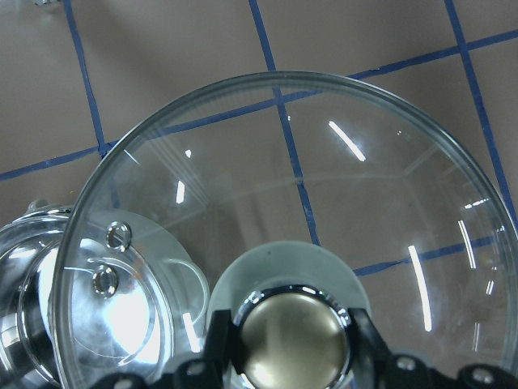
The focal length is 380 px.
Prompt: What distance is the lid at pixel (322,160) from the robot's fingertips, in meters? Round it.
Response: ~0.32 m.

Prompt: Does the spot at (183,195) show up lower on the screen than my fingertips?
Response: No.

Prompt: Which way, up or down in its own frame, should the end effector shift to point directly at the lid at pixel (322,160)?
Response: Up.

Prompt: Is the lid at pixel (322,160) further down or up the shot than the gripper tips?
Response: Up.

